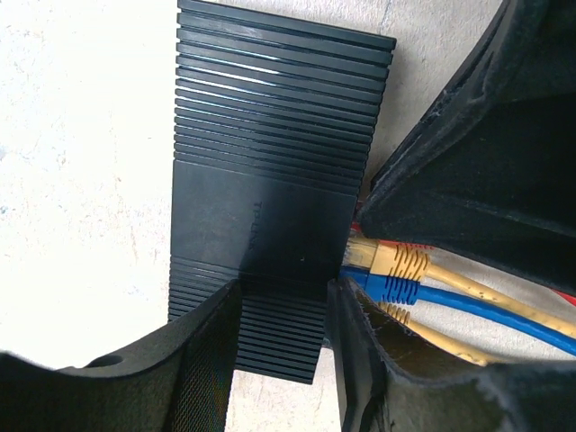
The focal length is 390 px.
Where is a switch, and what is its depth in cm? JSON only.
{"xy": [271, 172], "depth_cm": 13.0}
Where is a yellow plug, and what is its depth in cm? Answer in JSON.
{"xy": [393, 261], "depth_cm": 15.2}
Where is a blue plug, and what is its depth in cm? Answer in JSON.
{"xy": [391, 288], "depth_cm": 15.6}
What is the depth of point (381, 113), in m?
0.145
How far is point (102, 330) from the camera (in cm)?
20.3
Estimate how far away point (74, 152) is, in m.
0.163
